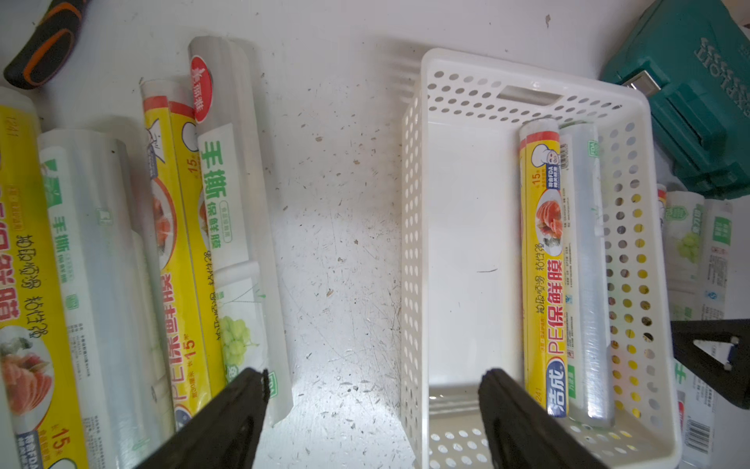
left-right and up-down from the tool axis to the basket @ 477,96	10.8 cm to the right / 8.4 cm up
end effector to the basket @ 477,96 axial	24.0 cm
